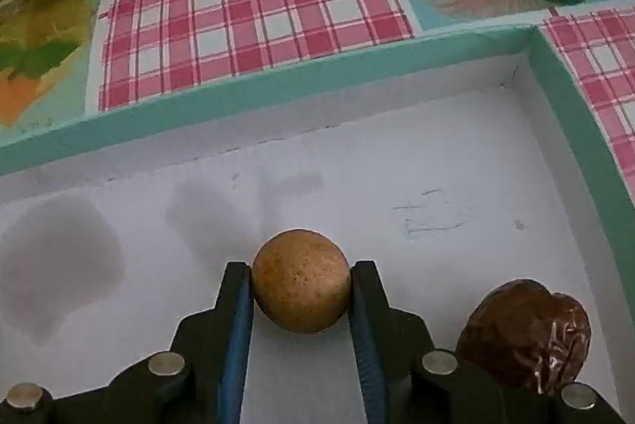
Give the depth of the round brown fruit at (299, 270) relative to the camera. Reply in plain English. In this image, the depth of the round brown fruit at (299, 270) is roughly 4.4 inches.
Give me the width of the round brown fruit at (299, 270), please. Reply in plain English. To grasp the round brown fruit at (299, 270), the gripper must open about 1.0 inches.
